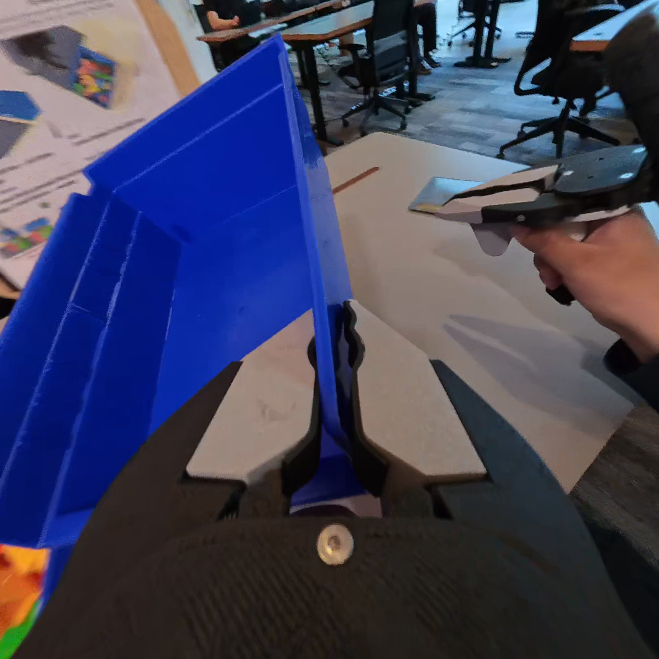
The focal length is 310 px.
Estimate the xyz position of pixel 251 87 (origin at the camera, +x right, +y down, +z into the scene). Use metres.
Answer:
(-0.061, -0.188, 0.243)

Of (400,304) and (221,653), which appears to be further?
(400,304)

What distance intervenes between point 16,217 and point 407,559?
0.498 meters

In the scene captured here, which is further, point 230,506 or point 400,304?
point 400,304

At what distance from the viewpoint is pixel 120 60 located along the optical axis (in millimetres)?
352

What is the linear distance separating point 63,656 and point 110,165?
0.340 metres

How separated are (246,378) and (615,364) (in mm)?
339

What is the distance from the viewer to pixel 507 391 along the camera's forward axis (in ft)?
1.037

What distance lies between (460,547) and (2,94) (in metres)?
0.509

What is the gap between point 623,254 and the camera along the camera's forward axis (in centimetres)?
21.9

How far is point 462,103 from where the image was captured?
9.525 ft

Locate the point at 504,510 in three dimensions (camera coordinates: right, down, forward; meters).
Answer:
(0.033, 0.034, 0.057)

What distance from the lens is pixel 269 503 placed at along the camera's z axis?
5.9 centimetres

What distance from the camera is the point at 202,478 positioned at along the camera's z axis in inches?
2.52

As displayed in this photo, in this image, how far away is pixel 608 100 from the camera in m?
2.330

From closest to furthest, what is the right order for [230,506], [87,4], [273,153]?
1. [230,506]
2. [273,153]
3. [87,4]

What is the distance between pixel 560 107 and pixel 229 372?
3.513 metres

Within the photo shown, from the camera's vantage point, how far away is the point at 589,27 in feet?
4.667

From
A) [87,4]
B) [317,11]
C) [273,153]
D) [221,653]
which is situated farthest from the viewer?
[317,11]

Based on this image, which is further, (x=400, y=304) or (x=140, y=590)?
(x=400, y=304)

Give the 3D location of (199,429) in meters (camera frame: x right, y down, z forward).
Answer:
(-0.031, 0.024, 0.074)

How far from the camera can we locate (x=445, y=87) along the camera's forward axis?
3.274 m

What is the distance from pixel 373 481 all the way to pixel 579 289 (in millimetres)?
262
